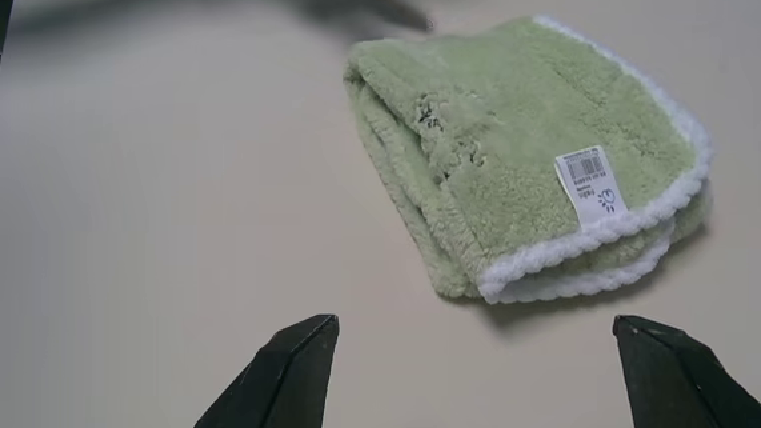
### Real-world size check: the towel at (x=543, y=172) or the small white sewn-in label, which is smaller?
The small white sewn-in label.

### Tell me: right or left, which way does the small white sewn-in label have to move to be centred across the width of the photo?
Left.

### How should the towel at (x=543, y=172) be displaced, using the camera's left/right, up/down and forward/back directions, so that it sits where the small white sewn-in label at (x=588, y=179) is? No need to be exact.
Right: 2 centimeters / down: 0 centimeters / forward: 0 centimeters.

